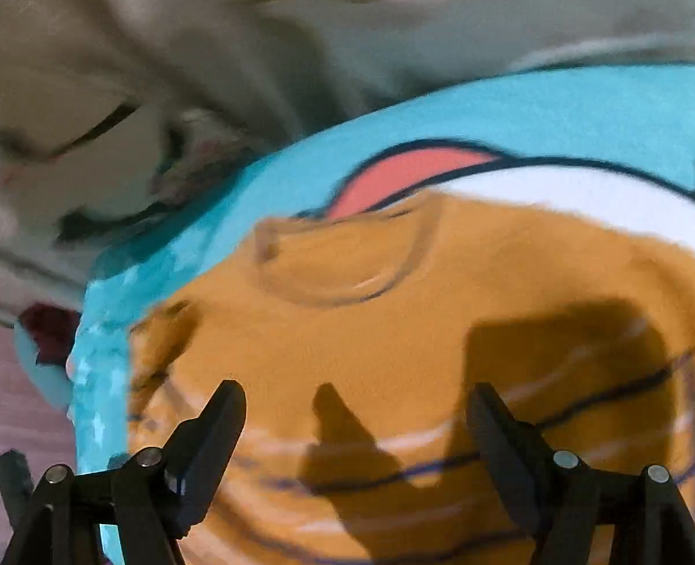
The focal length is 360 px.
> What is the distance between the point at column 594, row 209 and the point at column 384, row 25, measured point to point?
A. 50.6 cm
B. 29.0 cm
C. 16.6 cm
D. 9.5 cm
C
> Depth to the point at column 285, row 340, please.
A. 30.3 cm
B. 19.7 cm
B
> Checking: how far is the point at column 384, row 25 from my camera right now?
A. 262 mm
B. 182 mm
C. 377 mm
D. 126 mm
B
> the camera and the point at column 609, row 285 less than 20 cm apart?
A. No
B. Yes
B
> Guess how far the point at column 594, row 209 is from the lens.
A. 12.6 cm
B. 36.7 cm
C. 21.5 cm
A
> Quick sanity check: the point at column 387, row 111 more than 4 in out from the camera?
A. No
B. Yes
B
